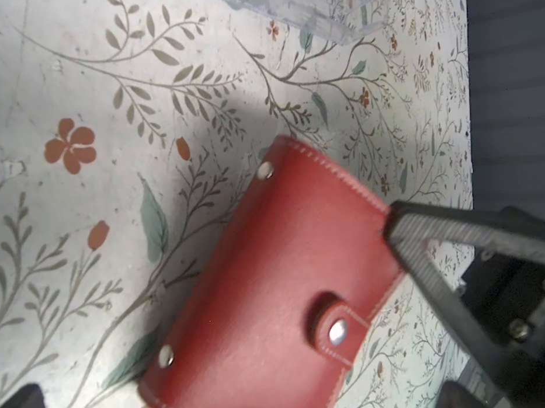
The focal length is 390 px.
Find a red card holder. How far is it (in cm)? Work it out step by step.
Location: (302, 273)
Opposite edges: (206, 265), (360, 347)
Apparent size = √((360 - 206)² + (347 - 265)²) = 174 px
Real size ≈ 6.8 cm
Depth = focal length · real size / apparent size = 390 · 6.8 / 174 = 15.2 cm
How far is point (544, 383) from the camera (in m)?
0.145
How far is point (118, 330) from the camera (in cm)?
14.0
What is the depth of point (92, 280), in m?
0.132
